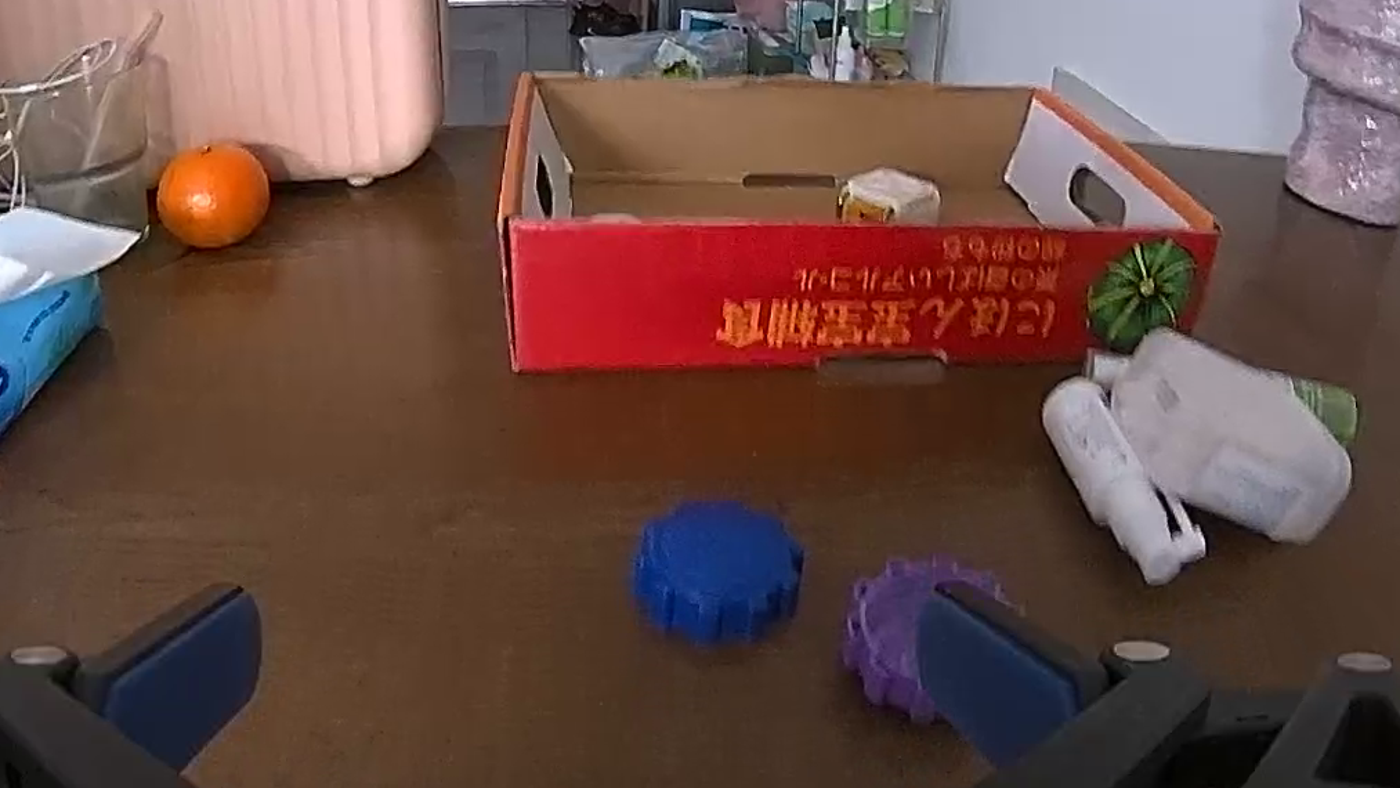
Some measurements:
[request] I need the width of the cap at (716, 567). (in m)
[reply] About 0.052 m, judging by the image.
[request] Work out how far the vase at (1375, 43) is from the cap at (716, 567). (in m)
[reply] ~0.639 m
[request] Camera distance of the vase at (1375, 43), in m?
[reply] Depth: 0.557 m.
[request] I want to know how far the cap at (716, 567) is from the camera. (in m)
[reply] 0.314 m or so.
